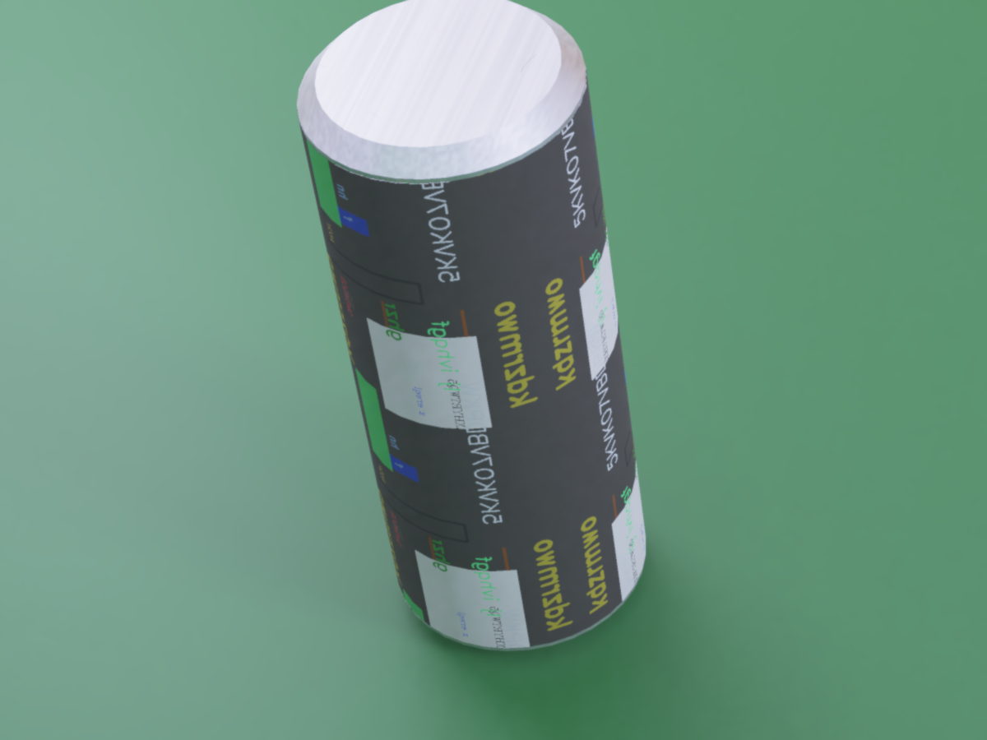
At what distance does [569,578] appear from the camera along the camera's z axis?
57.9 cm

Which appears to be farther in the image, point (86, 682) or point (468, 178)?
point (86, 682)

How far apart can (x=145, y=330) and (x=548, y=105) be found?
199 millimetres

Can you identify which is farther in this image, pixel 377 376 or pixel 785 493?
pixel 785 493

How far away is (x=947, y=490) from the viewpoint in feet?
2.01

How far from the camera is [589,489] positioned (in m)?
0.57

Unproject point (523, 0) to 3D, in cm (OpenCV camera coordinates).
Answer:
(0.8, -9.8, 76.0)

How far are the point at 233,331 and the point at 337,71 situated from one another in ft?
0.54

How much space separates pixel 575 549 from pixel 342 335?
0.391 feet

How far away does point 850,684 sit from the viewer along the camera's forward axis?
57.8 centimetres

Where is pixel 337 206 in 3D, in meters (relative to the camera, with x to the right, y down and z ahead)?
(-0.028, -0.030, 0.521)

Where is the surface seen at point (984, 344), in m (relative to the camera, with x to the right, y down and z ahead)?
(0.110, -0.006, 0.644)

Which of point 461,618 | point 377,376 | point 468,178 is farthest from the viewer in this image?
point 461,618

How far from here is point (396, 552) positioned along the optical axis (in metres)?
0.59

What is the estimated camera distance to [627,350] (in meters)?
0.66

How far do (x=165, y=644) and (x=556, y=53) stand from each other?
0.546ft

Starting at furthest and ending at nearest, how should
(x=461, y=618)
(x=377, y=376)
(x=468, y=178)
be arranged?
(x=461, y=618)
(x=377, y=376)
(x=468, y=178)

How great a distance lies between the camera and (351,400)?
25.84 inches

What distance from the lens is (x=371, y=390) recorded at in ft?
1.82

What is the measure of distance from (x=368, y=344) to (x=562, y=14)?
9.14 inches

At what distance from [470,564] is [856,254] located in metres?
0.15

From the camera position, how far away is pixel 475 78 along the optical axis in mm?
517
